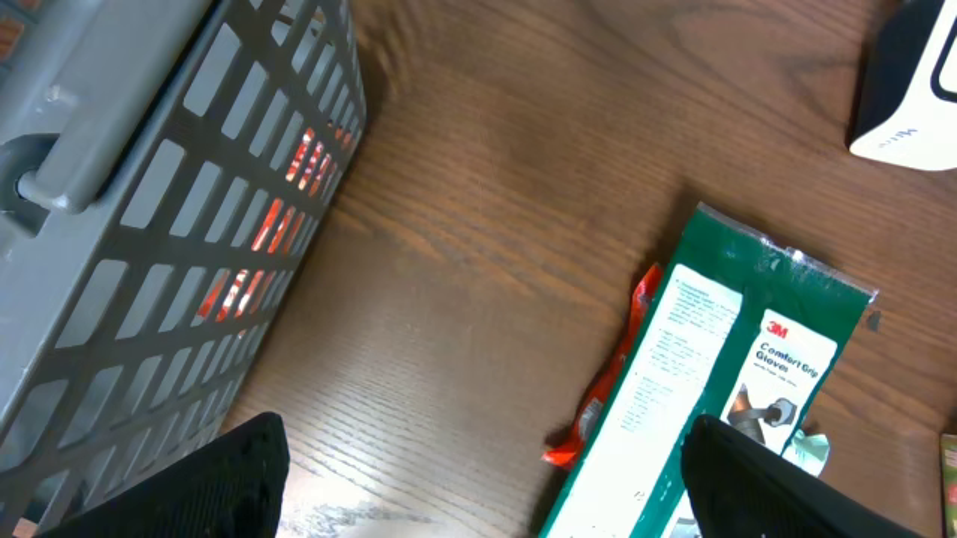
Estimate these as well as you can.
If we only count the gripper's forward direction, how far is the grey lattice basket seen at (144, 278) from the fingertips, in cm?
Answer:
about 6cm
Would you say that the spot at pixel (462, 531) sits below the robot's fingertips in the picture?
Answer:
yes
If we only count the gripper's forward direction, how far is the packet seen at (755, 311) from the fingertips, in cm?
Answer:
about 21cm
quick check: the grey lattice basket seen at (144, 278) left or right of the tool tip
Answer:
left
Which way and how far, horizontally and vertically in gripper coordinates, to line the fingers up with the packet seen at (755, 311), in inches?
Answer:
right: 7in / down: 4in
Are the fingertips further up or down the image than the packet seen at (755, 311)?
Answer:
down
